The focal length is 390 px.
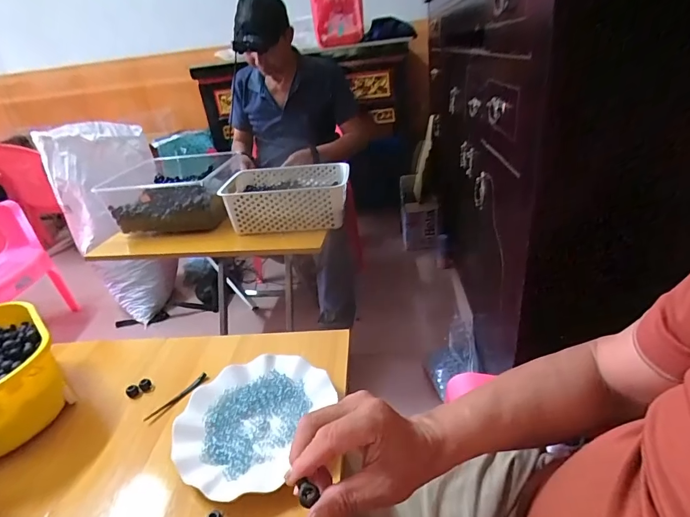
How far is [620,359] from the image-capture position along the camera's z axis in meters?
0.371

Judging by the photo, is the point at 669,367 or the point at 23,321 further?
the point at 23,321

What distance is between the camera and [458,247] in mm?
1736

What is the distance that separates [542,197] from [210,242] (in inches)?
28.77

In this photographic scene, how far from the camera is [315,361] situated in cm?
62.6

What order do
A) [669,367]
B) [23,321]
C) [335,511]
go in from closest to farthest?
[335,511] → [669,367] → [23,321]

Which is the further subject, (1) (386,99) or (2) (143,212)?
(1) (386,99)

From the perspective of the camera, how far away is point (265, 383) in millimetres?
504

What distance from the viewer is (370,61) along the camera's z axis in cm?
181.8

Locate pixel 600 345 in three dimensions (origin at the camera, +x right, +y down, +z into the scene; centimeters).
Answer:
(26.4, 9.0, 40.7)

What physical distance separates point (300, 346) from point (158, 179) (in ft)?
2.843

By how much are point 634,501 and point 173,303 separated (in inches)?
63.74

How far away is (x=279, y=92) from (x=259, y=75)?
0.107 metres

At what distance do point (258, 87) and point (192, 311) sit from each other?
93.1cm

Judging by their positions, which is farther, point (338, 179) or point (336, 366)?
point (338, 179)

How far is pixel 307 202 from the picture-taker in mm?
923

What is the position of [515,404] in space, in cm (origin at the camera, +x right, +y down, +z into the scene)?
(16.2, 13.9, 37.5)

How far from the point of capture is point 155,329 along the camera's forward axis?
5.225 feet

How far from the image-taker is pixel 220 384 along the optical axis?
50.1 centimetres

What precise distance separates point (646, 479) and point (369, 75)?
1837 mm

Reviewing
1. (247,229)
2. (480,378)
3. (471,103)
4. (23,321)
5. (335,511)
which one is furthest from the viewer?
(471,103)

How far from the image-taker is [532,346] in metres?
0.668

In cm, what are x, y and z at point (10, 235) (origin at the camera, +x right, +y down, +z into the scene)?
(-137.3, -9.3, 161.5)
